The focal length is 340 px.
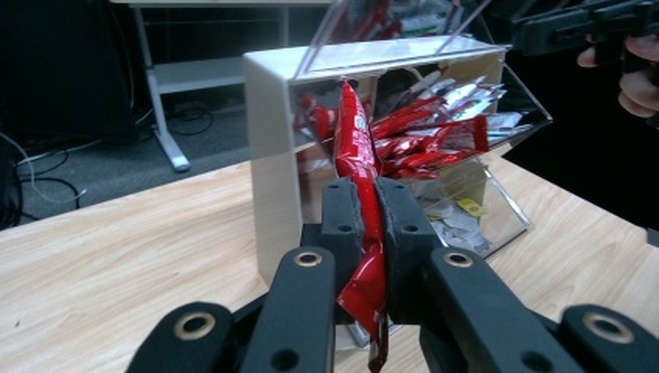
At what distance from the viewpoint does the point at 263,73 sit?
0.240m

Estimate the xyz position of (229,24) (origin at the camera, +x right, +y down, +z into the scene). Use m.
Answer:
(-0.575, -0.932, 1.921)

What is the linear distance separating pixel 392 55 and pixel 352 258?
0.238 m

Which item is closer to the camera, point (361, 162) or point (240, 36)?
point (361, 162)

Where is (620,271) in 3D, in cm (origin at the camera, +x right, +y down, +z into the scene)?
(39.9, 11.5, 45.8)

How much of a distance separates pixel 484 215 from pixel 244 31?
196.2cm

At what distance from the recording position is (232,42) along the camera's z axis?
6.521 feet

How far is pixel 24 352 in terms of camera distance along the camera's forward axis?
306 millimetres

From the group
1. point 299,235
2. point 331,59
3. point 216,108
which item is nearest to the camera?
point 331,59

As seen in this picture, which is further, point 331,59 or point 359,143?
point 331,59

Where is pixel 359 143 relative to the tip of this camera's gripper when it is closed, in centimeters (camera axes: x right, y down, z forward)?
(0.2, -2.4, 1.6)

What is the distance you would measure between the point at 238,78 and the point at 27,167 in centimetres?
109.7

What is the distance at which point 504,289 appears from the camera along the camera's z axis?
0.203ft

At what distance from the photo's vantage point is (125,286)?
368mm

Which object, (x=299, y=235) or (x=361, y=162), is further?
(x=299, y=235)

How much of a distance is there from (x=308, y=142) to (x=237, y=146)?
5.549 ft

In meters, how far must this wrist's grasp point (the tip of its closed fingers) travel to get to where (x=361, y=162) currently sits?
0.016

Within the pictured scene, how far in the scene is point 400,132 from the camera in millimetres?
262

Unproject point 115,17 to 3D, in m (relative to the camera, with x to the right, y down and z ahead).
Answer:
(-1.018, -0.805, 1.591)

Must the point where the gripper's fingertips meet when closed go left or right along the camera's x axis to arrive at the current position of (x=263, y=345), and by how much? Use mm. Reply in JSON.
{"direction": "left", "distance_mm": 19}

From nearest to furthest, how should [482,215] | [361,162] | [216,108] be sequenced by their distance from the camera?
[361,162], [482,215], [216,108]

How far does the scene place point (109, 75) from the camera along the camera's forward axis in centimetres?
138.3

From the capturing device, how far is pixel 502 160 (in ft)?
2.208

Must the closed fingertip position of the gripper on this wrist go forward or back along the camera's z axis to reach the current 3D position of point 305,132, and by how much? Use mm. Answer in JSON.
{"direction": "forward", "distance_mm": 122}

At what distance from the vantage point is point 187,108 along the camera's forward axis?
215.3 centimetres

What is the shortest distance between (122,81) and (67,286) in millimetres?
1317

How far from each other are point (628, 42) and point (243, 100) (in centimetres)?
229.3
